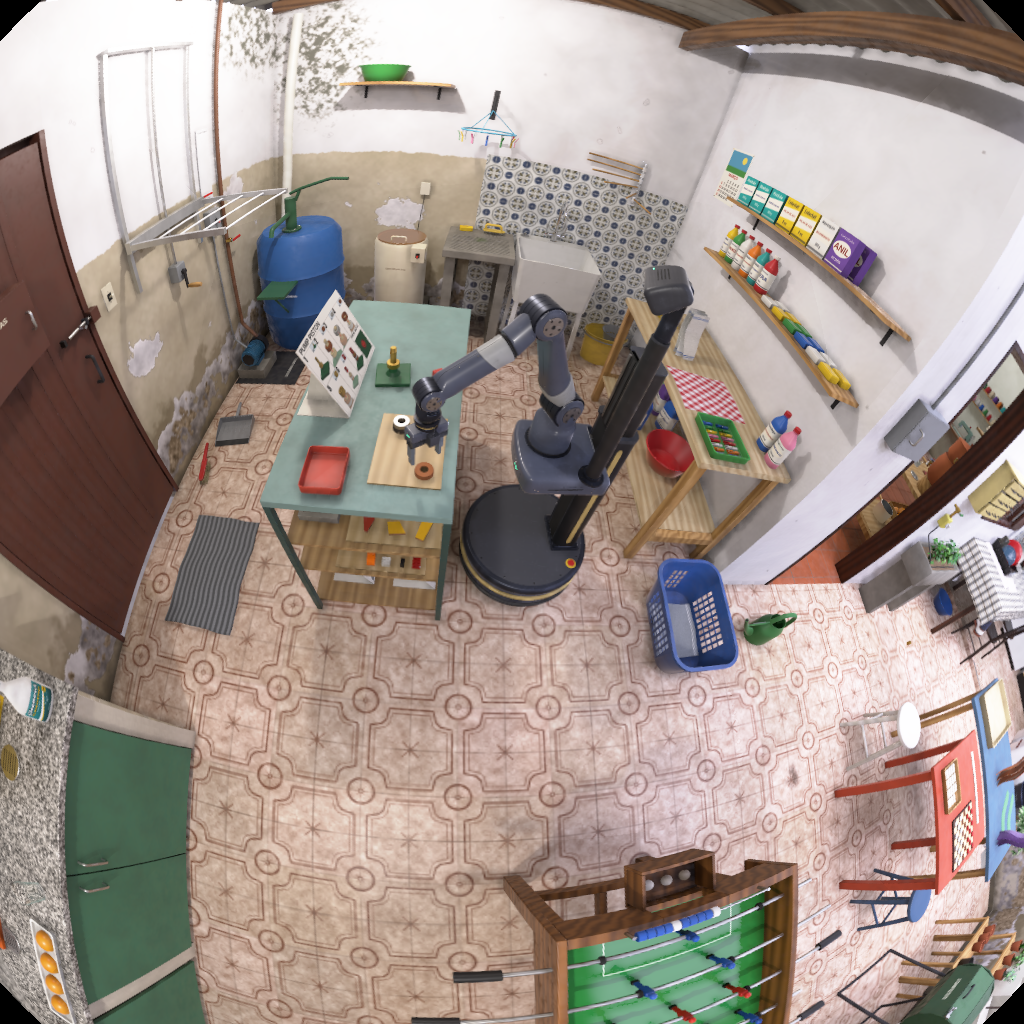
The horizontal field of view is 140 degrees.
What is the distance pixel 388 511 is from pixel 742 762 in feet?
6.828

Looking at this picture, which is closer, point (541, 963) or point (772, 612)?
point (541, 963)

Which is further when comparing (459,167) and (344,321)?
(459,167)

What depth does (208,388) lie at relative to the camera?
211.0 centimetres

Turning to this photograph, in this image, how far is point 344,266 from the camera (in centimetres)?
281.4

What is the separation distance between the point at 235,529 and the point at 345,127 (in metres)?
2.760

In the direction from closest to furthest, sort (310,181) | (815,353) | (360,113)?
(815,353)
(360,113)
(310,181)

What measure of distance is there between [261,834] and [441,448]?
1.724 metres

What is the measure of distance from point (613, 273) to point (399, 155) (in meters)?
1.909

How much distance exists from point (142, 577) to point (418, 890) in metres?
2.004

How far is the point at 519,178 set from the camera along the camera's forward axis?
2318mm

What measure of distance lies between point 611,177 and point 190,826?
175.88 inches

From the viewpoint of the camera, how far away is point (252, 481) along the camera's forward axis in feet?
6.746

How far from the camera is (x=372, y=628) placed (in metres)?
1.772

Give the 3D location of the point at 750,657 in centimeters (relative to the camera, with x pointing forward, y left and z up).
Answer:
(203.0, -136.3, -83.1)

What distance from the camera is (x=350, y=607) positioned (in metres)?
1.804

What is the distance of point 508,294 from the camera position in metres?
3.014

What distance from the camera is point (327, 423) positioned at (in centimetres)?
127.7

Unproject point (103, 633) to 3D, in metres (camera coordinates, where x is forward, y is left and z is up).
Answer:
(1.232, 1.908, -0.567)

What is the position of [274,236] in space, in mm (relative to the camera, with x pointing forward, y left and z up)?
(2020, 1556, 1805)

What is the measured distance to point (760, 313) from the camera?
1.819 meters

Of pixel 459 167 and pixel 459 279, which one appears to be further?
pixel 459 279

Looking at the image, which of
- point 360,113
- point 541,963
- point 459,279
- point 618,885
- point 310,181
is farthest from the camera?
point 459,279
